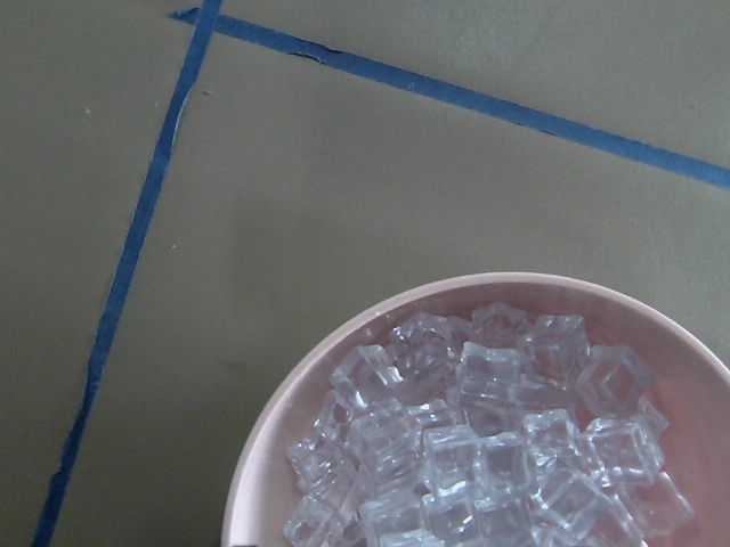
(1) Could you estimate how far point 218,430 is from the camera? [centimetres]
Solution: approx. 28.3 cm
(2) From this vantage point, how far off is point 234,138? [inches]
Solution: approx. 11.1 in
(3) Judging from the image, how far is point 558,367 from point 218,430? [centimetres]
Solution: approx. 17.7 cm
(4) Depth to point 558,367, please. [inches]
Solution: approx. 8.9 in
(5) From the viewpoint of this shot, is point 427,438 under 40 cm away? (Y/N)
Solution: Y
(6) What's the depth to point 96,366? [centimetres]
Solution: approx. 28.3 cm
